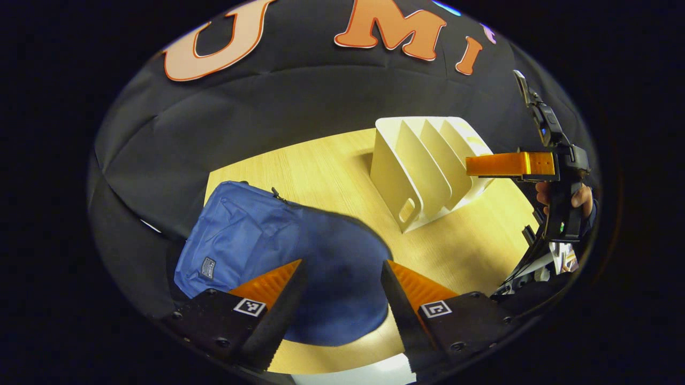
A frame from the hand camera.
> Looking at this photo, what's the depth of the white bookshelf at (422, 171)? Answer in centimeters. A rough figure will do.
Roughly 38 centimetres
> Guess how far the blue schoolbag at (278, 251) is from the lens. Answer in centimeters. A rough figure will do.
Roughly 29 centimetres
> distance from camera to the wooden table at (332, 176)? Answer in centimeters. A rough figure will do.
Roughly 52 centimetres
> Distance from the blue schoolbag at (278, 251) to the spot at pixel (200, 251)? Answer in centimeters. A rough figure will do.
Roughly 18 centimetres
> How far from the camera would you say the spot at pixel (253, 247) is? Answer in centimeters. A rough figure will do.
Roughly 29 centimetres
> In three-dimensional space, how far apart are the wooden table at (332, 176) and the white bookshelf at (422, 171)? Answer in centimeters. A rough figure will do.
Roughly 27 centimetres
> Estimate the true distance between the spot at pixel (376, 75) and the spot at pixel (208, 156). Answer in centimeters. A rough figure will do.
Roughly 63 centimetres
